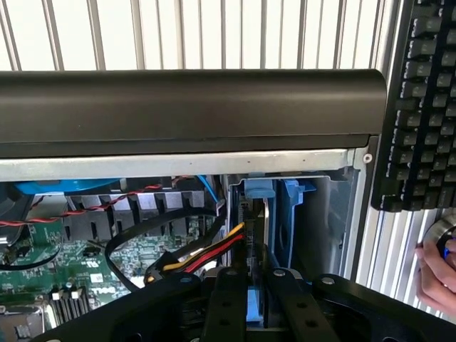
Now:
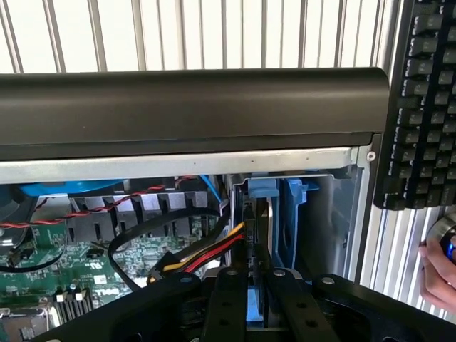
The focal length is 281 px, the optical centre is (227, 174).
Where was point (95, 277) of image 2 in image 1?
[91, 275]
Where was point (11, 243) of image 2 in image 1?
[5, 241]
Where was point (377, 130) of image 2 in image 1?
[374, 132]
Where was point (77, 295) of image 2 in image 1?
[73, 293]
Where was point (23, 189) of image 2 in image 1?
[19, 187]
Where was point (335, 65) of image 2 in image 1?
[334, 67]
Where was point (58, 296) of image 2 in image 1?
[53, 294]
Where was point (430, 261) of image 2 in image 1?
[427, 263]
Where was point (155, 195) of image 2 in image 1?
[152, 194]
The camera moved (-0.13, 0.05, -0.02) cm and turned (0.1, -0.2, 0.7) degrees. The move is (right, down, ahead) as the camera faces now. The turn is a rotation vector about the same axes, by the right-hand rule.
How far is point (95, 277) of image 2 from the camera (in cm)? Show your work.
Same point in image 1: (91, 275)
Lens distortion: small
With the camera's turn undone = (91, 275) rotated by (-0.1, 0.2, -0.7) degrees = (93, 277)
Shift in x = 93 - 95 = -2 px, too small to triangulate
Depth: about 32.4 cm
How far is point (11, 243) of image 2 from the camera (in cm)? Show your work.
Same point in image 1: (5, 241)
Lens distortion: small
With the camera's turn undone = (5, 241) rotated by (-0.1, 0.2, -0.7) degrees = (7, 244)
Shift in x = 7 - 11 = -4 px, too small to triangulate
Depth: about 15.3 cm
